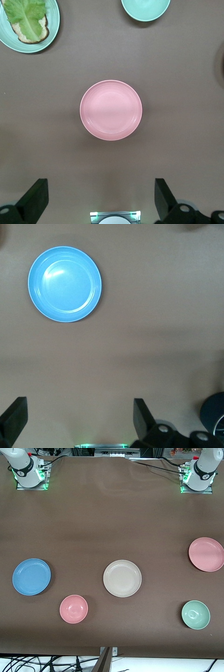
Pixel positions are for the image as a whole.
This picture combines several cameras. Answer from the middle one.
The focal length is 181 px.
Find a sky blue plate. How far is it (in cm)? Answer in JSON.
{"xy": [65, 284], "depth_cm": 49.9}
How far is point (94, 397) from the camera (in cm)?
59.2
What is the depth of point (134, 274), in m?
0.498
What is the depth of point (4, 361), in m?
0.564
